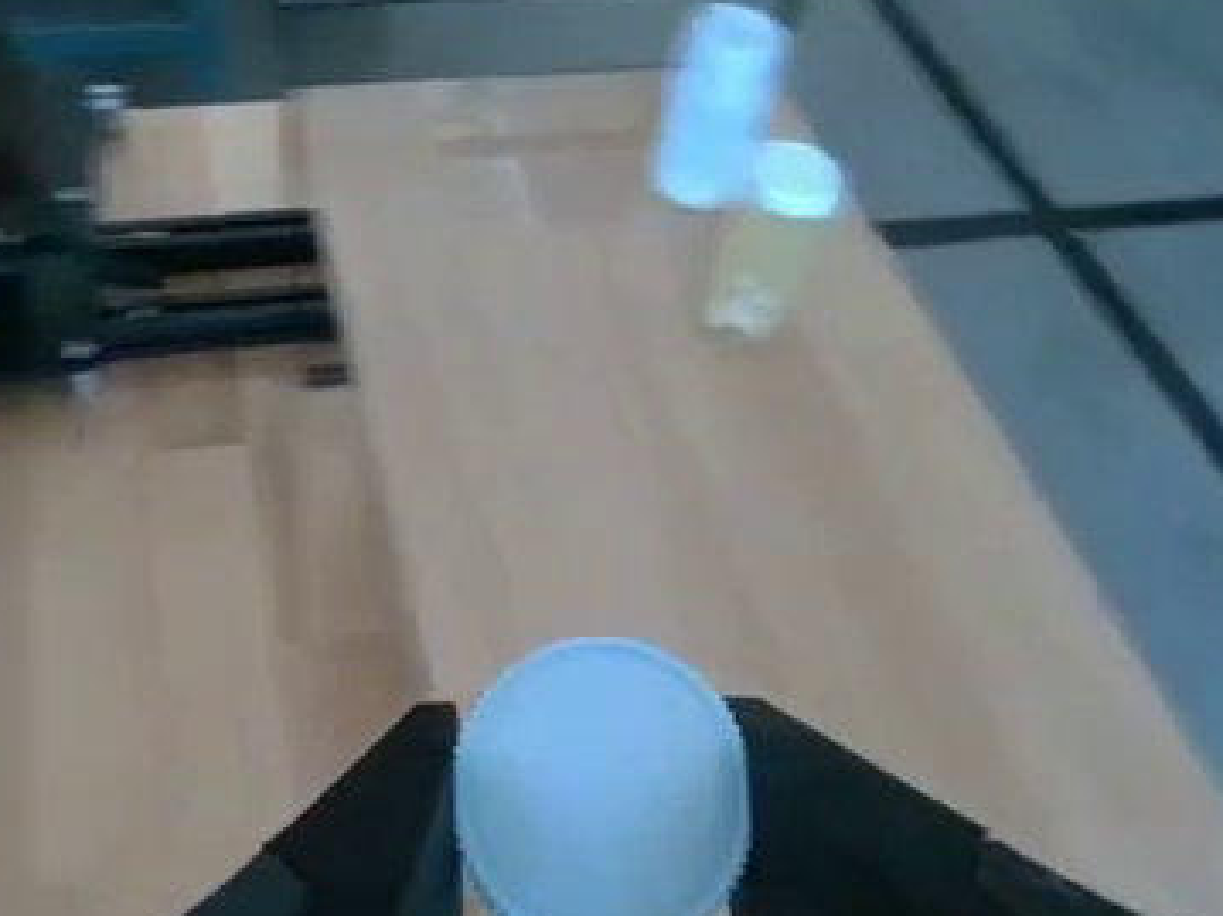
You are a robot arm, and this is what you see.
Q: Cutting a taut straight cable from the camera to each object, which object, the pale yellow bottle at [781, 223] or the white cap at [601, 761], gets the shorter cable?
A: the white cap
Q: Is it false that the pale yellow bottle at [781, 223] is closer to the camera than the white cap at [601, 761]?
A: yes
